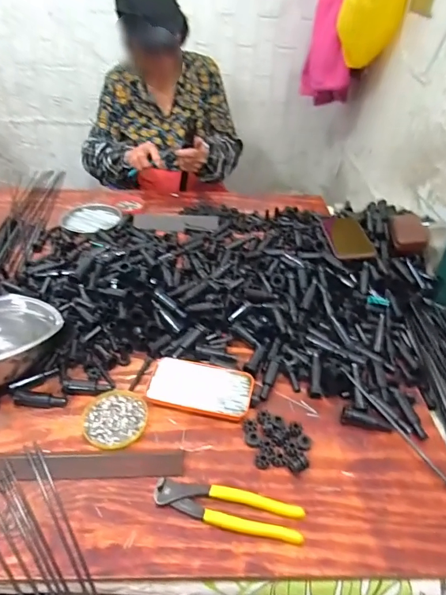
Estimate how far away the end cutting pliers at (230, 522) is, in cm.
45.3
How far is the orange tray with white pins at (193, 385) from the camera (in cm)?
57.4
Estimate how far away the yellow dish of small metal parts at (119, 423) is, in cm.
54.2
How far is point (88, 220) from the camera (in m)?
0.95
